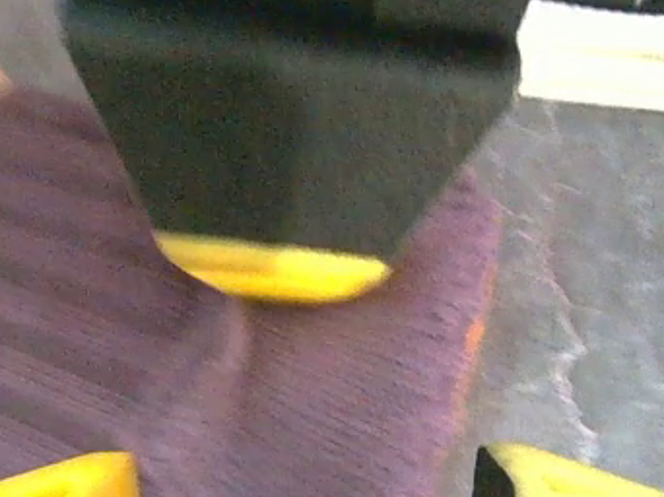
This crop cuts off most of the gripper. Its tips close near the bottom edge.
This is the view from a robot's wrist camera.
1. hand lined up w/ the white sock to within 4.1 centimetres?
no
